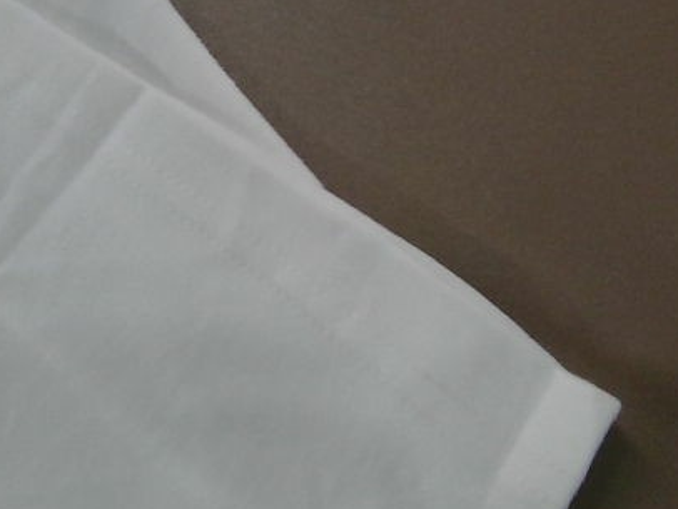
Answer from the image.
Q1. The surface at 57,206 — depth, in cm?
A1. Approx. 17.5cm.

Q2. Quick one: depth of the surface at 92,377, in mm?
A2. Approx. 169mm.

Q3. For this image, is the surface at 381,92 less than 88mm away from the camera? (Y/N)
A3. N.

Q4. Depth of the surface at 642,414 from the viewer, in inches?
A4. Approx. 6.2in.

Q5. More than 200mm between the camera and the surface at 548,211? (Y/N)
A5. N.

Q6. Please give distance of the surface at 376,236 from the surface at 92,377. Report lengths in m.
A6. Approx. 0.069m.

